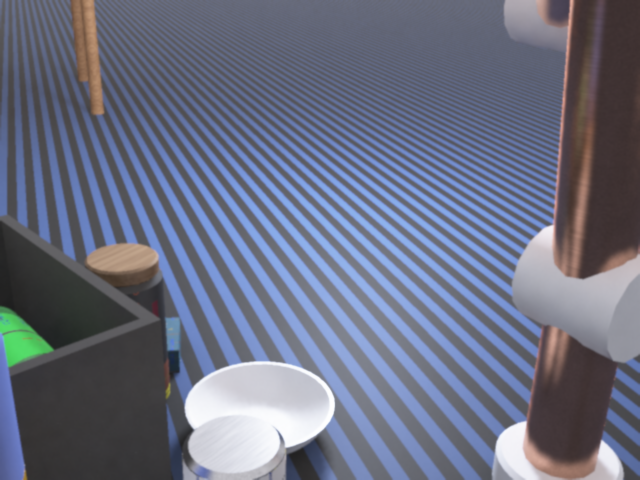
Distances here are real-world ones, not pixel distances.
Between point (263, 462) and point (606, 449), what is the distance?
31.4 centimetres

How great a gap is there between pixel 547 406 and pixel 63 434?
35.1cm

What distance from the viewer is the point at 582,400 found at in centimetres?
55.5

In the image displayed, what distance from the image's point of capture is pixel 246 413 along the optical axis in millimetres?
701

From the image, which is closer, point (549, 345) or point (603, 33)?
point (603, 33)

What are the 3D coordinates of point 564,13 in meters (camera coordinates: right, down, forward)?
(0.206, -0.191, 0.633)

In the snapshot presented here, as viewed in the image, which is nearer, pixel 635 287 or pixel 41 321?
pixel 635 287

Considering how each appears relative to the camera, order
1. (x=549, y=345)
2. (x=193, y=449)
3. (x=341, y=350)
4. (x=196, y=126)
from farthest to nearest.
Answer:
(x=196, y=126), (x=341, y=350), (x=549, y=345), (x=193, y=449)

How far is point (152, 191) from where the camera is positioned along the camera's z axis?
1258 millimetres

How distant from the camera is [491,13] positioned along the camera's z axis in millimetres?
3763

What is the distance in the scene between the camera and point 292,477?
62.9 centimetres

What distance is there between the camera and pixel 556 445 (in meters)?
0.576

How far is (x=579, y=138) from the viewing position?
1.570ft

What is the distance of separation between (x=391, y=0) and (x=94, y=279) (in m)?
3.933

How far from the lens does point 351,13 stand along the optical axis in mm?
3612

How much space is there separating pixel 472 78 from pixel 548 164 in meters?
0.833

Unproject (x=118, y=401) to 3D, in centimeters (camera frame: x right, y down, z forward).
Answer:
(-14.0, 11.2, 52.2)
